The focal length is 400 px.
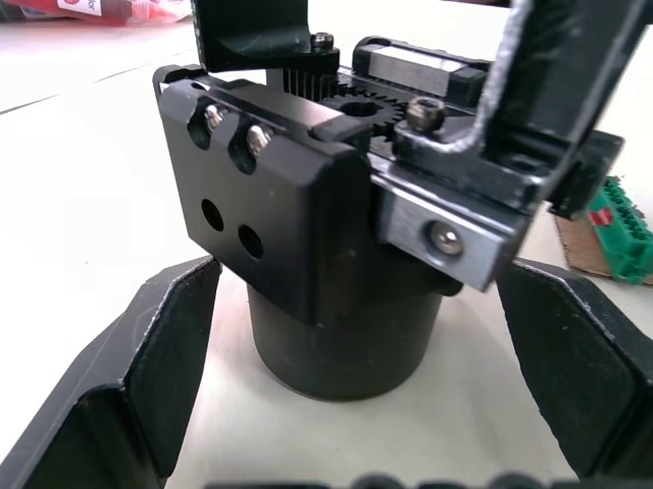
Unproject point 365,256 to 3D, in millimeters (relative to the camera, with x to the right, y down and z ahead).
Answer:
(6, 2, 64)

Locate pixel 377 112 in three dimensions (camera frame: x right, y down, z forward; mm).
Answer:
(9, -24, 73)

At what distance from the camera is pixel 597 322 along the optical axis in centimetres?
6.5

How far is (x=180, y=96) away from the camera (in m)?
0.068

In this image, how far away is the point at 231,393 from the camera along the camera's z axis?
94 millimetres

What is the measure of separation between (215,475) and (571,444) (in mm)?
67

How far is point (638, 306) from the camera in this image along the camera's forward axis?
11.7 cm

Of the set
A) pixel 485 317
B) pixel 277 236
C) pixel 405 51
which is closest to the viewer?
pixel 277 236

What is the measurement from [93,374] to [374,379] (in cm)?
5.7

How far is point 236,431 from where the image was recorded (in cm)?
8.7

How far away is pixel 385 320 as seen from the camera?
0.079 m

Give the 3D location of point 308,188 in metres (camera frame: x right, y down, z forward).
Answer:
(-0.002, -0.007, 0.053)

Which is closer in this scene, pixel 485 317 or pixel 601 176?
pixel 601 176

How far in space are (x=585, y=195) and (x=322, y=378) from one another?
0.202 ft

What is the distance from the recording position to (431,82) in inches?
3.00

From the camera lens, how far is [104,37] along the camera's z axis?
12.58 inches

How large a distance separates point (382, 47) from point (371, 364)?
0.067 meters

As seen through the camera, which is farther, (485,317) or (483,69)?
(485,317)

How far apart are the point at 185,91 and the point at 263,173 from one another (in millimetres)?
24

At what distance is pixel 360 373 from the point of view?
0.288 feet

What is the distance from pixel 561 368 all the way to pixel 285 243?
55mm

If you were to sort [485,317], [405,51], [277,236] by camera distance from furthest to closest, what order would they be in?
[485,317] > [405,51] > [277,236]

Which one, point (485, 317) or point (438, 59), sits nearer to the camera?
point (438, 59)
